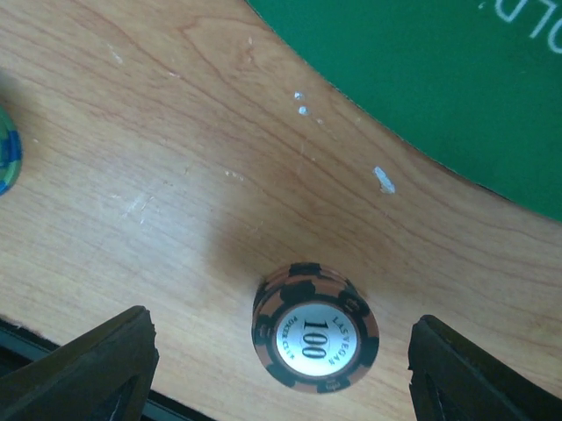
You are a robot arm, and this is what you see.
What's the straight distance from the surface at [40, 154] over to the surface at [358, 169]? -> ~11.2cm
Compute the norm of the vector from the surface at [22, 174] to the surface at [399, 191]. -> ~13.4cm
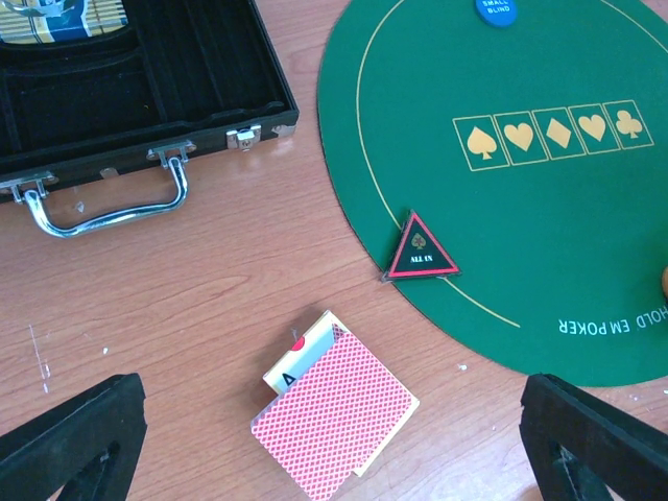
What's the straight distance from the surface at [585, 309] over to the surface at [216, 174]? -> ~33.4cm
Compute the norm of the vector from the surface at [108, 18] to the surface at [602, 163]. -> ~46.7cm
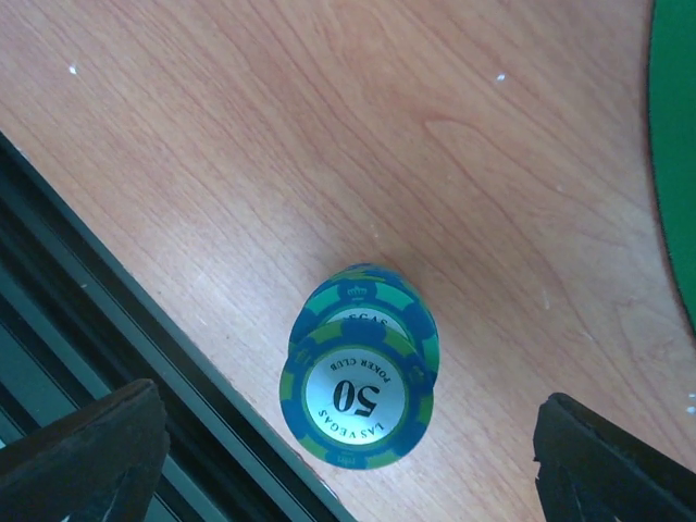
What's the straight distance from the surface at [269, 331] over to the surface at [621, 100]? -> ~15.2cm
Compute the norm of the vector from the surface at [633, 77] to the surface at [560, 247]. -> ~6.2cm
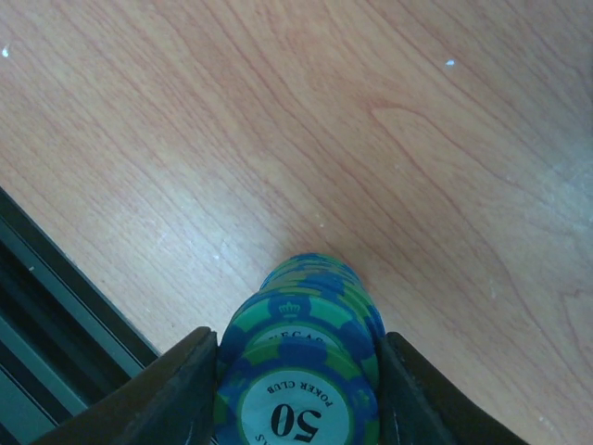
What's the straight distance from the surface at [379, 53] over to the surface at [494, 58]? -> ~3.8cm
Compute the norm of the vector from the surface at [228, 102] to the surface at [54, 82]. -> ~6.9cm
